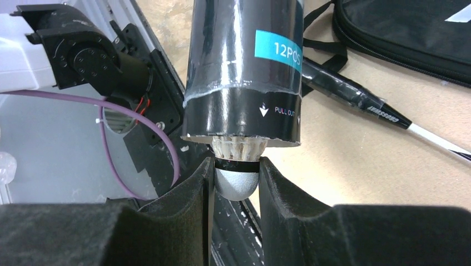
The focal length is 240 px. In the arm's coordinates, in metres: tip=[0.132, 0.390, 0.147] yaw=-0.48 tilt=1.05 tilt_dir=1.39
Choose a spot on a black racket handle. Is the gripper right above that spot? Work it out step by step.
Black racket handle: pixel (355, 100)
Where the gripper would land: (294, 159)
Offset right in the image ≈ 0.066 m
Offset up in the image ≈ 0.057 m
Image right, in the arm's axes = (cos(yaw), sin(yaw)) = (cos(-0.48), sin(-0.48)) = (0.887, -0.462)
Image up, in the arm's axes = (-sin(yaw), cos(yaw)) = (0.462, 0.887)
Move = offset right × image right + offset up × image up = 0.066 × (0.887, -0.462) + 0.057 × (0.462, 0.887) = (0.085, 0.020) m
New position = tip + move = (0.132, 0.390) + (0.085, 0.020) = (0.217, 0.410) m
Length of the move = √(0.085² + 0.020²) = 0.087 m
Lined up (within 0.02 m)? 0.087 ≥ 0.02, so no
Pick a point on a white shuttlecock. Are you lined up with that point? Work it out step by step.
White shuttlecock: pixel (236, 185)
Where the gripper would land: (294, 159)
Offset right in the image ≈ 0.010 m (measured in the arm's xy plane; from this camera angle, the point appears left of the landing spot)
Offset up in the image ≈ -0.012 m
Image right, in the arm's axes = (cos(yaw), sin(yaw)) = (cos(-0.48), sin(-0.48)) = (0.887, -0.462)
Image up, in the arm's axes = (-sin(yaw), cos(yaw)) = (0.462, 0.887)
Move = offset right × image right + offset up × image up = 0.010 × (0.887, -0.462) + (-0.012) × (0.462, 0.887) = (0.003, -0.015) m
New position = tip + move = (0.132, 0.390) + (0.003, -0.015) = (0.135, 0.375) m
Length of the move = √(0.003² + (-0.015)²) = 0.015 m
Lined up (within 0.02 m)? 0.015 < 0.02, so yes
